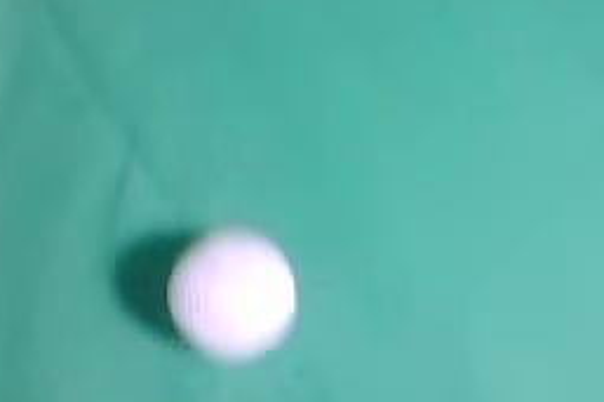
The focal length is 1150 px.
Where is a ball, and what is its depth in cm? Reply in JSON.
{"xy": [231, 295], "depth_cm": 38.6}
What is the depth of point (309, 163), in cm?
45.9
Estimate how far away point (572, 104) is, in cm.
46.1
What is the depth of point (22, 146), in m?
0.47
